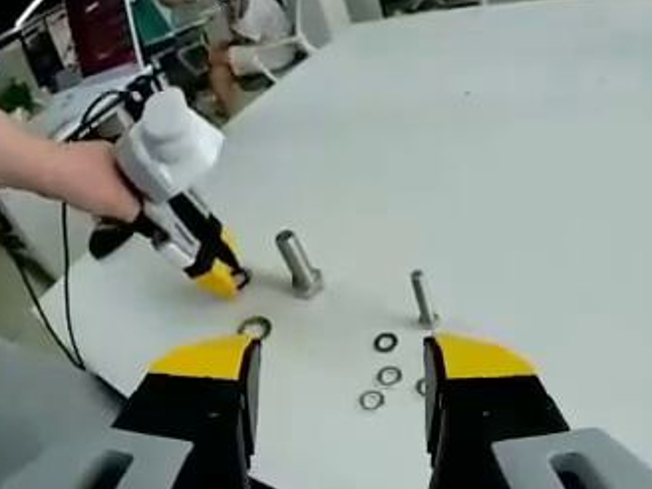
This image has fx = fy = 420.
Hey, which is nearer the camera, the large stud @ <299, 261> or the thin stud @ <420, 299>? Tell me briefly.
The closer one is the thin stud.
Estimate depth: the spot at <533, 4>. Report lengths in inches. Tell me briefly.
Roughly 34.7 in.
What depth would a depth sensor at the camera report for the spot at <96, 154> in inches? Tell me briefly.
Maybe 12.1 in.
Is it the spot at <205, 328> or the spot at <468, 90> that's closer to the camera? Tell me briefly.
That's the spot at <205, 328>.
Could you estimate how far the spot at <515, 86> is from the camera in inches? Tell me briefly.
Looks like 22.7 in.
